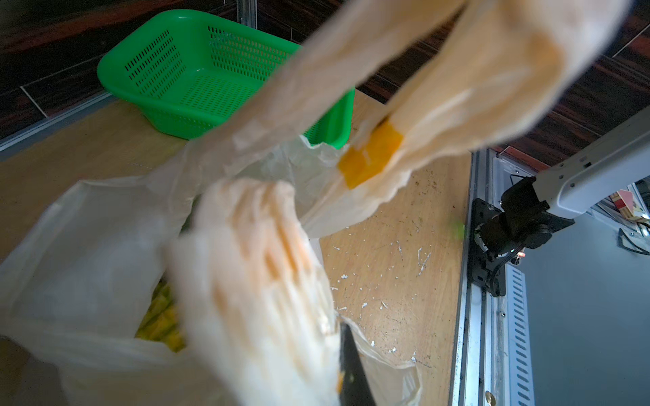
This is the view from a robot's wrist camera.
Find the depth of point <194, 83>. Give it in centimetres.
Roughly 47.9cm.
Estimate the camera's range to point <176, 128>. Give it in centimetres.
Roughly 38.1cm.
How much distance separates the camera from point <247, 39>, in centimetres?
Roughly 46.4cm.
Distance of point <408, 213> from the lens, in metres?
Roughly 0.465m.
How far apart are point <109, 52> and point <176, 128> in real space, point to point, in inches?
Roughly 4.7in.
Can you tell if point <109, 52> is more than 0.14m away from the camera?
Yes.
